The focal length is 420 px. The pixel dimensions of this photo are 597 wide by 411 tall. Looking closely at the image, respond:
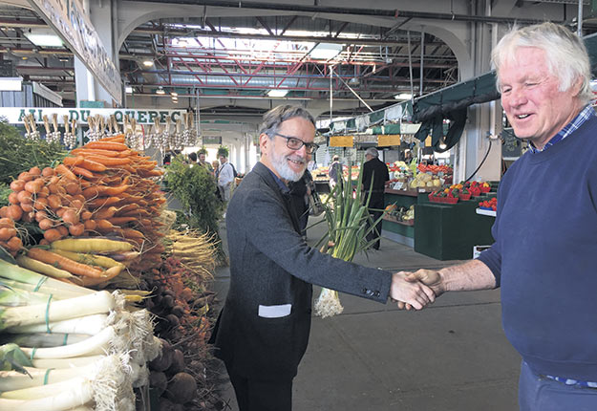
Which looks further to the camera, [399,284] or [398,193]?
[398,193]

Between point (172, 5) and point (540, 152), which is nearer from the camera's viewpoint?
point (540, 152)

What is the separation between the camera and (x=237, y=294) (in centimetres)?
169

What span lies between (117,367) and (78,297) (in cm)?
26

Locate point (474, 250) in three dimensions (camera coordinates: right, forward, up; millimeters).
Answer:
(2582, 6180, -667)

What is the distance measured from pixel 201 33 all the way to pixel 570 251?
9.13 m

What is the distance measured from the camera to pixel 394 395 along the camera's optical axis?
285 cm

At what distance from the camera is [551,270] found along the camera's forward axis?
3.81 feet

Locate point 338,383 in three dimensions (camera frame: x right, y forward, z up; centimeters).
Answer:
(29, 303, -128)

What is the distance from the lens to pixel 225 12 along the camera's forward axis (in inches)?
306

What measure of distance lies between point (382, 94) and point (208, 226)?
1377 cm

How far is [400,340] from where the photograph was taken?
3713 mm

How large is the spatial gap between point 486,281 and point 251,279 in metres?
0.89

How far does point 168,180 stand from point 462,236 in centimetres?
450

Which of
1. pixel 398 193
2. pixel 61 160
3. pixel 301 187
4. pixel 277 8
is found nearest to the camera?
pixel 61 160

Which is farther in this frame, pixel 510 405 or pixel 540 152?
pixel 510 405

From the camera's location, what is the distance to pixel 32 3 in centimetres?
181

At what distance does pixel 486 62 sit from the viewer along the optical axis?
8836 mm

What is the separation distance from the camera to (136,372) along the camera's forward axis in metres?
1.03

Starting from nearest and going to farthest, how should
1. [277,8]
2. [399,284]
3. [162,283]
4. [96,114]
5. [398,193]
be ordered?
[399,284] → [162,283] → [96,114] → [277,8] → [398,193]

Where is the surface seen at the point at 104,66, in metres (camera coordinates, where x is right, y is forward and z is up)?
(-1.82, 3.95, 1.31)

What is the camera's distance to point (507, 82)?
1.29 metres

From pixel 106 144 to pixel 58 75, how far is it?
48.8ft
